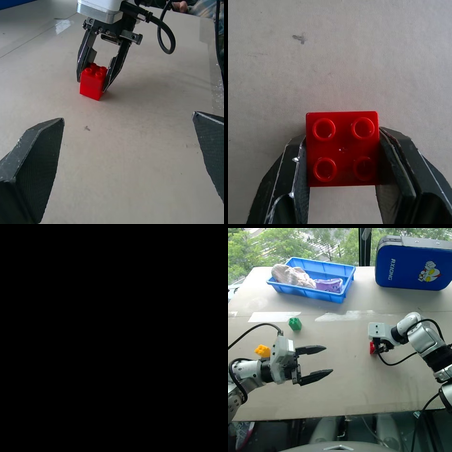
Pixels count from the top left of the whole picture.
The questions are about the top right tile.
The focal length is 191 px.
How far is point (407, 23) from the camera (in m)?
0.13
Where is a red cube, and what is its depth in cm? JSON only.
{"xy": [342, 147], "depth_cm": 7.9}
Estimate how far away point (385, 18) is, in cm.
12.7
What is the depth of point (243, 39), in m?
0.12
